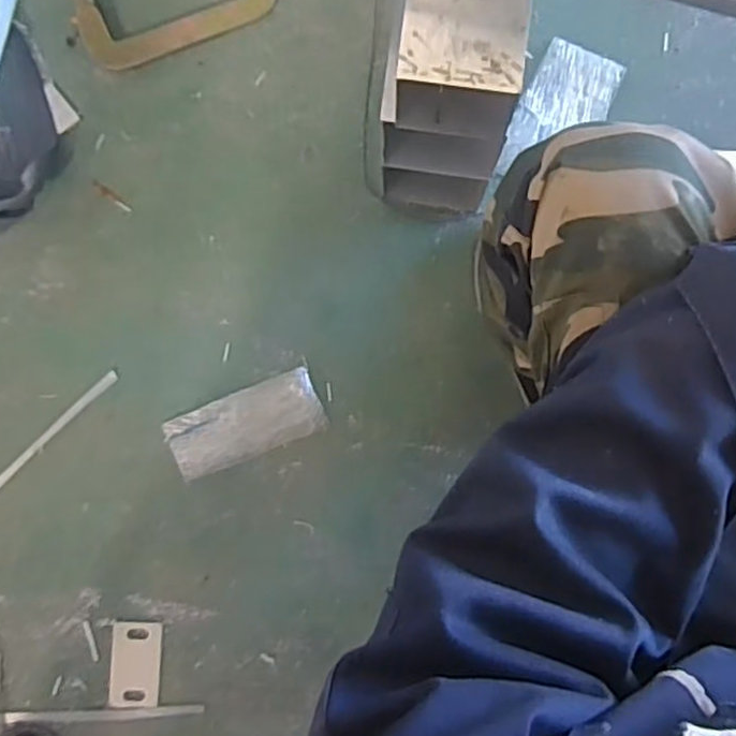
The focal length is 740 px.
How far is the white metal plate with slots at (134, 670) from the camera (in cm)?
83.2
